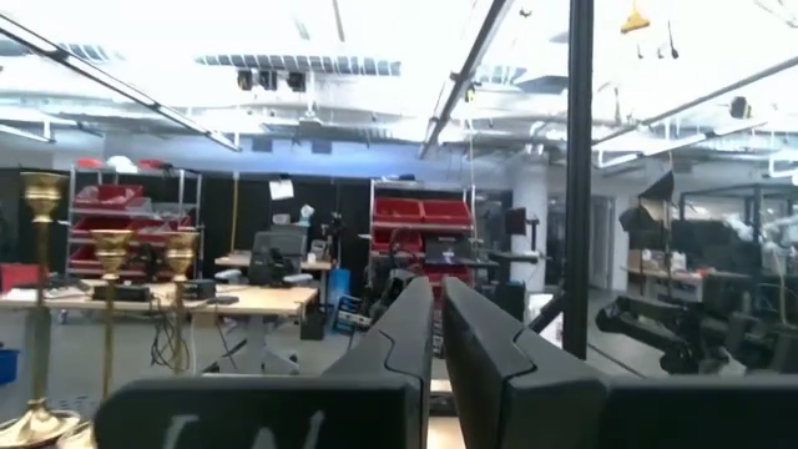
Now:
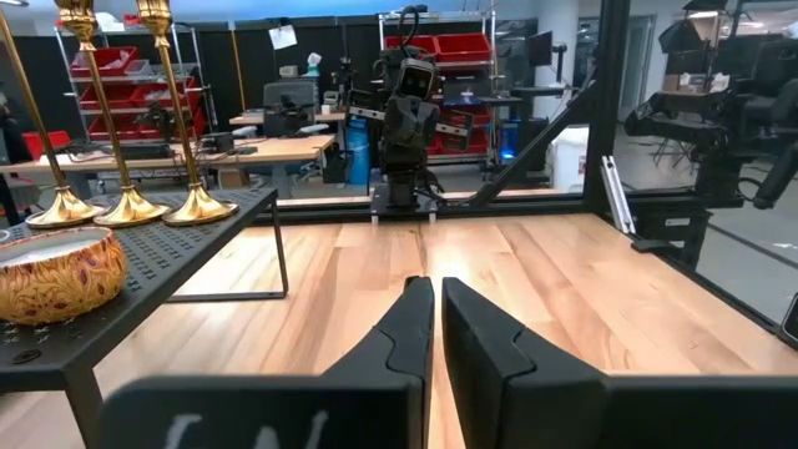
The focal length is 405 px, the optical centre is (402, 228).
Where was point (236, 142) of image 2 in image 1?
[218, 288]
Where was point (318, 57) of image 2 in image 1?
[311, 210]
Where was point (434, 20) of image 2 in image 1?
[421, 187]
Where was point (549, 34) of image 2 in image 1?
[523, 209]
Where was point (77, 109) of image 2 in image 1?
[67, 237]
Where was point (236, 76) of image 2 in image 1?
[230, 219]
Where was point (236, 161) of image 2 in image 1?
[215, 311]
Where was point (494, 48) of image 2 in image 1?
[474, 215]
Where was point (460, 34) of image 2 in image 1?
[443, 201]
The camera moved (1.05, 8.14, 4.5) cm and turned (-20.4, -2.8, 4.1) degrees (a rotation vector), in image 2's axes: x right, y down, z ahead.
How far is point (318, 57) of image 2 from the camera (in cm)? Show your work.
Same point in image 1: (311, 210)
Lens distortion: small
Without the rotation = (311, 210) rotated by (20.4, 2.8, -4.1) degrees = (319, 64)
Parallax in y = 64 − 57 = 7 px, too small to triangulate
Estimated depth ≈ 490.8 cm
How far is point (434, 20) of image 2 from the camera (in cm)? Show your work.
Same point in image 1: (421, 187)
Lens distortion: small
Without the rotation = (421, 187) rotated by (20.4, 2.8, -4.1) degrees = (435, 26)
Parallax in y = 26 − 20 = 6 px, too small to triangulate
Estimated depth ≈ 475.0 cm
